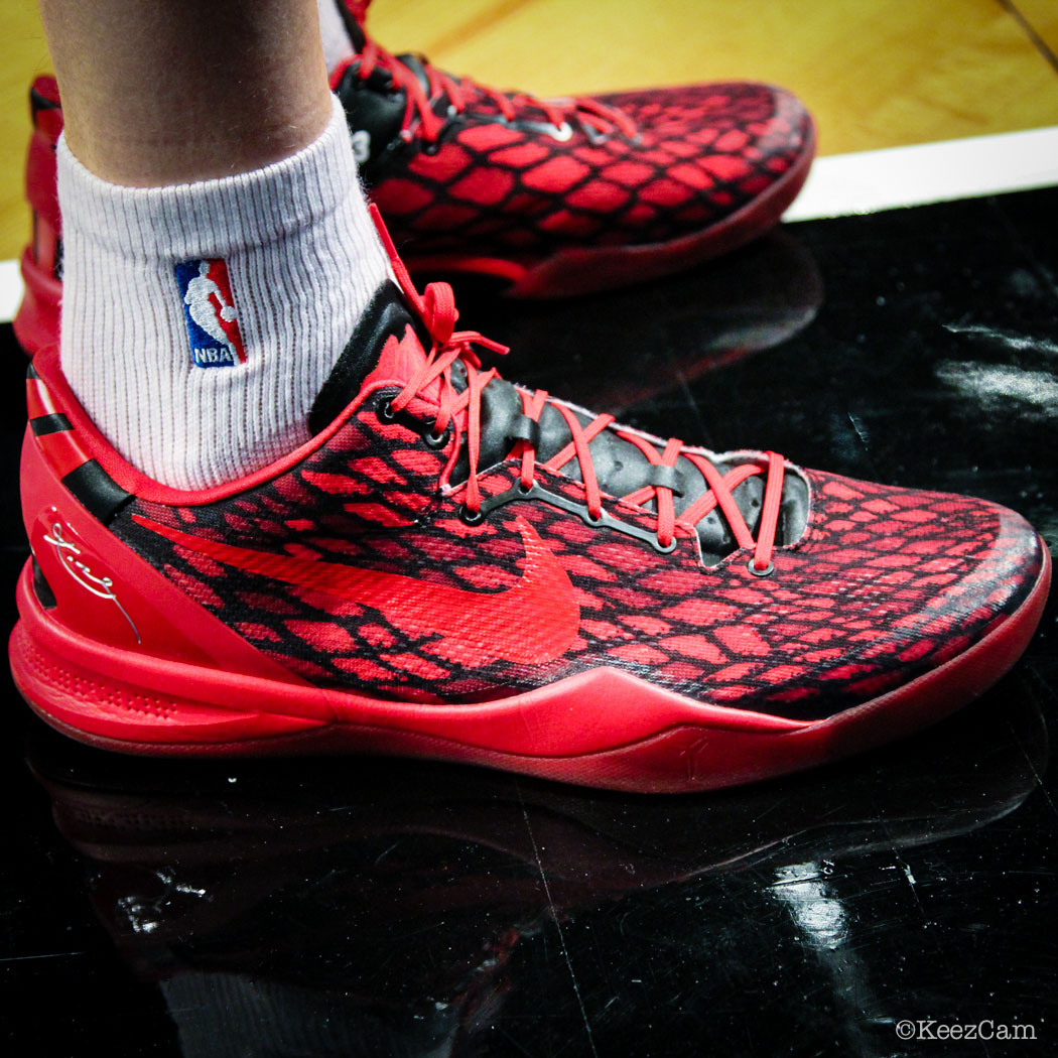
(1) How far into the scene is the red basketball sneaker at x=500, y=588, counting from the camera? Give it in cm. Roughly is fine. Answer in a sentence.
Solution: From the lens, the red basketball sneaker at x=500, y=588 is about 51 centimeters away.
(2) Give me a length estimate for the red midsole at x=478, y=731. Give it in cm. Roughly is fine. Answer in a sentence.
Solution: In real life, the red midsole at x=478, y=731 is about 29 centimeters long.
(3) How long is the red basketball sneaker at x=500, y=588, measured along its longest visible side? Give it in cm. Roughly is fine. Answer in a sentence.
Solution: From one end to the other, the red basketball sneaker at x=500, y=588 is roughly 30 centimeters.
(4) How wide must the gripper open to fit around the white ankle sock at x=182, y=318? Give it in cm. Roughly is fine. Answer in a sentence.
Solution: The span of the white ankle sock at x=182, y=318 from edge to edge is 9 centimeters.
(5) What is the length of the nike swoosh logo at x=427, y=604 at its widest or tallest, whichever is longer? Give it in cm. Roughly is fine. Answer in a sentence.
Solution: The object referred to as the nike swoosh logo at x=427, y=604 is roughly 13 centimeters long.
